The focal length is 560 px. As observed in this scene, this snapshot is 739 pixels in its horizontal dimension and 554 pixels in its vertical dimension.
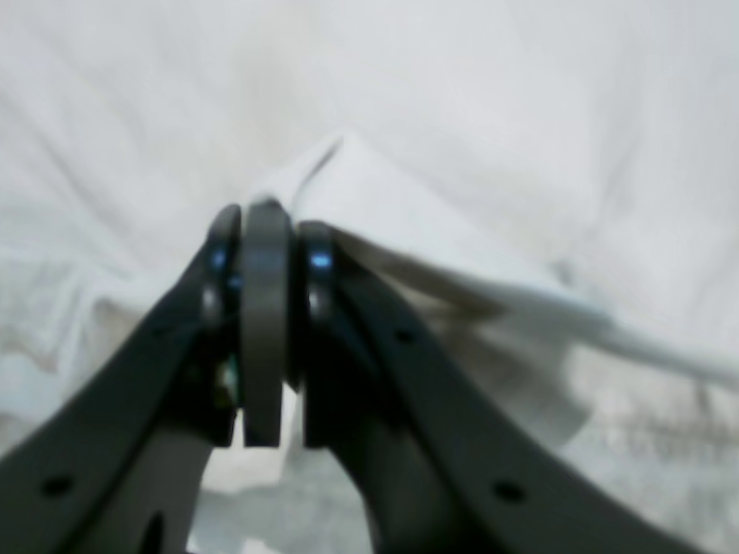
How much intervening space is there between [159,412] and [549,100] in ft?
0.506

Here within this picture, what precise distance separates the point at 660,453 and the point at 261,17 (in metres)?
0.180

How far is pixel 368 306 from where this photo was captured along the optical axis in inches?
3.60

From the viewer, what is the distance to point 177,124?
194 millimetres

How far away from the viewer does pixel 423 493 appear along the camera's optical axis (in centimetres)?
6.7

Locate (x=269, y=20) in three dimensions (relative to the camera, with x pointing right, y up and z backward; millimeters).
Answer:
(-35, 87, -188)

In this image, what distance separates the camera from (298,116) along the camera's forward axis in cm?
18.9

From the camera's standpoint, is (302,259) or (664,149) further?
(664,149)

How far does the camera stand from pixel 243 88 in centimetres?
19.1

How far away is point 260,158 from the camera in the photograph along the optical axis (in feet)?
0.626

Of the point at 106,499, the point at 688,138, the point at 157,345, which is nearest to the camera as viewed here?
the point at 106,499

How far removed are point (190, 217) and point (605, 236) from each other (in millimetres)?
135

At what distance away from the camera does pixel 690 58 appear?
0.568 ft

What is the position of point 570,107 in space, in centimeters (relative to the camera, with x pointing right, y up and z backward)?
(5.8, 5.0, -17.8)

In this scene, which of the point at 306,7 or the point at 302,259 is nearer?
the point at 302,259

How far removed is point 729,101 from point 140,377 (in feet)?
0.576

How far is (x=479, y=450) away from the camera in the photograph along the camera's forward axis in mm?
65

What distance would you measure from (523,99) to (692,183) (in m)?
0.053

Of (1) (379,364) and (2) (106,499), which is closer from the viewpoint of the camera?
(2) (106,499)

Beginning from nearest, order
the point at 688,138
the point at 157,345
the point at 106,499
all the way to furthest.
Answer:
1. the point at 106,499
2. the point at 157,345
3. the point at 688,138

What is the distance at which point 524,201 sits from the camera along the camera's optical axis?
0.594 feet

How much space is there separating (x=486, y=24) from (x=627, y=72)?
0.043 meters

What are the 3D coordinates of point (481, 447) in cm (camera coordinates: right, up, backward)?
(1.2, -2.0, -6.6)
